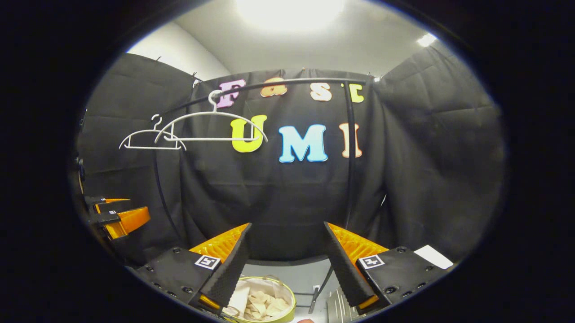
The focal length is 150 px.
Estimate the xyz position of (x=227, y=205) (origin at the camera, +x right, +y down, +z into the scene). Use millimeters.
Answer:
(-432, 326, 923)

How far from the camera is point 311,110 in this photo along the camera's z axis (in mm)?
1006

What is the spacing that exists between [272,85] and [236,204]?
34.28 inches

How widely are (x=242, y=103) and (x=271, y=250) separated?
136.6 centimetres

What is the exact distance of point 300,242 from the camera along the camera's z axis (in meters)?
0.938

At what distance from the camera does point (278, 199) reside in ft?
3.077

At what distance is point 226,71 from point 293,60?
1.239 m

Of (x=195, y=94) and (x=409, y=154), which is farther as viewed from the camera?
(x=195, y=94)

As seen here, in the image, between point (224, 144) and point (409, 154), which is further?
point (224, 144)

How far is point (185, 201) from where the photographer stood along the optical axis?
0.939m

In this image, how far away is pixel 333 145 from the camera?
38.52 inches

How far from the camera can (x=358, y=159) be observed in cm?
97.2

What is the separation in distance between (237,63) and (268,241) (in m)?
2.858

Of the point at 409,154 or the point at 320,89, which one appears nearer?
the point at 409,154

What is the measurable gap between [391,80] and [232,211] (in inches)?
63.32

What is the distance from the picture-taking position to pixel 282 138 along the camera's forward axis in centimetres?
99.7

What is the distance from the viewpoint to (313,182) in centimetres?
95.5

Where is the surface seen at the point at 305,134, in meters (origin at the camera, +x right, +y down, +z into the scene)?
(0.120, -0.248, 0.998)

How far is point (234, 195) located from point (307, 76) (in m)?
1.247

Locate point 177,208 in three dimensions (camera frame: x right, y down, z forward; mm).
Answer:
(-877, 394, 834)

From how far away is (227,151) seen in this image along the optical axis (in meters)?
0.956
